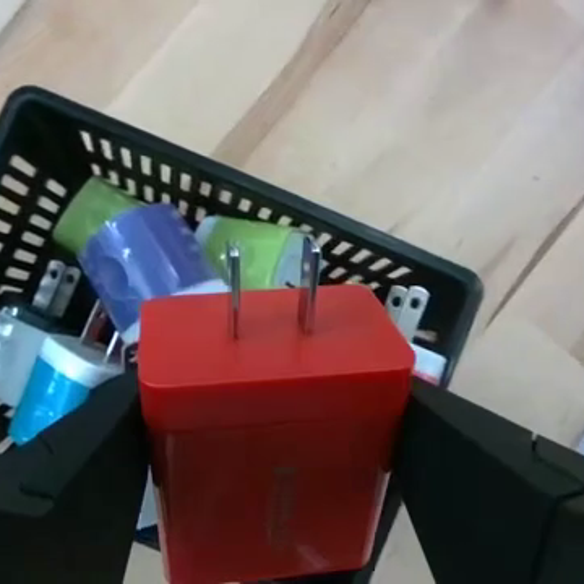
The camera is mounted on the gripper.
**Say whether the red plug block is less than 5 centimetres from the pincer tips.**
yes

